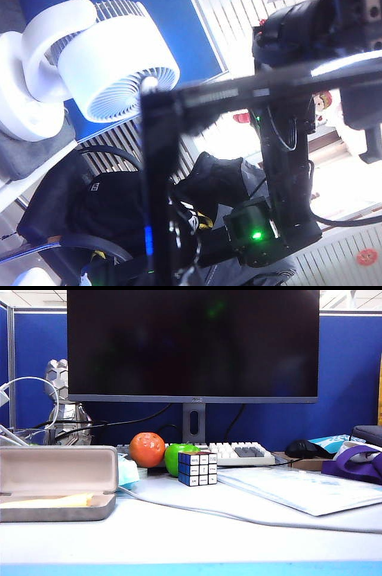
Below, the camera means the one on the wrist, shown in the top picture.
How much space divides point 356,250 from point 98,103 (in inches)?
90.74

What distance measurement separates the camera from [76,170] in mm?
1332

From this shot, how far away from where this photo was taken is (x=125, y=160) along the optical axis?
4.820ft

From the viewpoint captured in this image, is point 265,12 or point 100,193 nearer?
point 100,193

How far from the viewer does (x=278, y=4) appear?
6.265 feet

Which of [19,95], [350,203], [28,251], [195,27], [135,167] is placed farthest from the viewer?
[350,203]

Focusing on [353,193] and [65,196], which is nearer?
[65,196]

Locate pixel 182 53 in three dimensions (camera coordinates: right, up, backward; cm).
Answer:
(-2.2, 21.8, -76.3)

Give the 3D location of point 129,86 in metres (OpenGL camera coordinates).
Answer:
(-0.105, 0.098, -0.544)

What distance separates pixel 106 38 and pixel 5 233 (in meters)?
1.24

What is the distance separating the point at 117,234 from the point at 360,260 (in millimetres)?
1913

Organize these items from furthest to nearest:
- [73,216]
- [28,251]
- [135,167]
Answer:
1. [135,167]
2. [73,216]
3. [28,251]

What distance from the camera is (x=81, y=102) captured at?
0.55 m

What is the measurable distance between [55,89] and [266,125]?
46.1cm

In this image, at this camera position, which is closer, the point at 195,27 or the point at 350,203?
the point at 195,27

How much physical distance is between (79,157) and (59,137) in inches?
27.59

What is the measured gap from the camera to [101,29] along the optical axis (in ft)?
1.65

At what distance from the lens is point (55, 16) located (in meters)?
0.49

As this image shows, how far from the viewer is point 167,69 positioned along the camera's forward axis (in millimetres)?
560

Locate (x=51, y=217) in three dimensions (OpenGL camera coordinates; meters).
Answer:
(-0.464, -0.250, -1.083)

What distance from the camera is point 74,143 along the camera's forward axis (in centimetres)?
81.9

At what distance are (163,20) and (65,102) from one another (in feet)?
1.07

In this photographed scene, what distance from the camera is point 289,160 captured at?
0.35 metres
